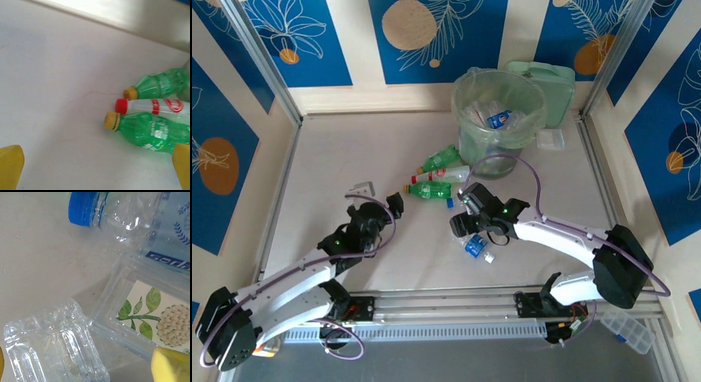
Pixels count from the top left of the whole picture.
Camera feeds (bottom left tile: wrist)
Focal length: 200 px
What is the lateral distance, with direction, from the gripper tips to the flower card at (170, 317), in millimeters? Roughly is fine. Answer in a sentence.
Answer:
The lateral move that lines the hand up with the flower card at (170, 317) is 52mm right.
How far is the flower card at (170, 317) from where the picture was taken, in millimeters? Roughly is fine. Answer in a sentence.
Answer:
From where the picture was taken, the flower card at (170, 317) is about 109mm away.
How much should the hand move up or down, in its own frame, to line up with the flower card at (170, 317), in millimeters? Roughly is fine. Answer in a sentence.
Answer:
To bring the jaws onto the flower card at (170, 317) vertically in the wrist view, the gripper should travel 8mm up.
